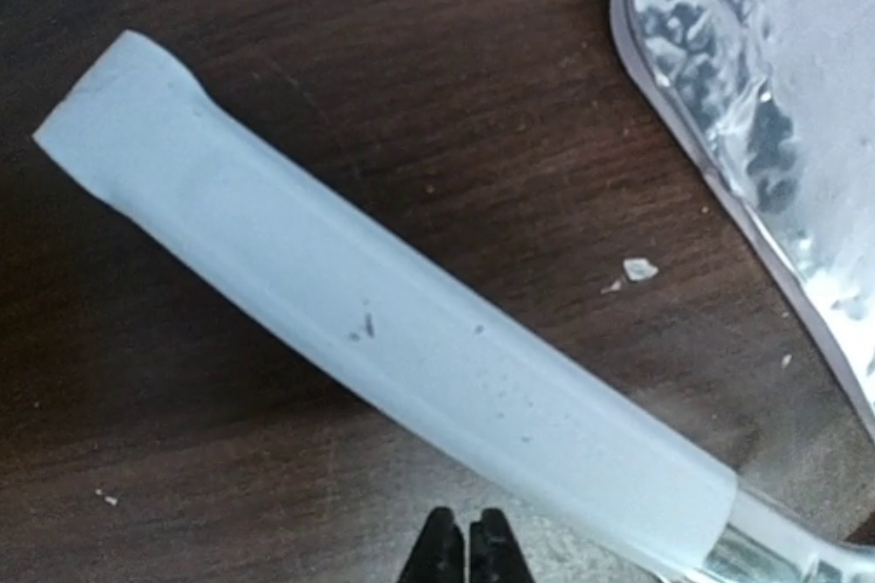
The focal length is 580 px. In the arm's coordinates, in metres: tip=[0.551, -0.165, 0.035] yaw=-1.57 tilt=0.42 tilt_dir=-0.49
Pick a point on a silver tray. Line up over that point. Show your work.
Silver tray: pixel (806, 13)
Going straight down, the gripper lands at: (443, 472)
Error right in the picture ≈ 0.091 m
Error up in the picture ≈ 0.107 m
Picture right, in the arm's axes = (cos(yaw), sin(yaw)) = (cos(-1.57), sin(-1.57)) = (0.001, -1.000)
Picture up, in the arm's axes = (-sin(yaw), cos(yaw)) = (1.000, 0.001)
Move = error right × picture right + error up × picture up = 0.091 × (0.001, -1.000) + 0.107 × (1.000, 0.001) = (0.107, -0.091) m
New position = tip + move = (0.551, -0.165) + (0.107, -0.091) = (0.658, -0.256) m
Distance to move = √(0.107² + (-0.091)²) = 0.140 m
Already lined up (within 0.02 m)? 0.140 ≥ 0.02, so no
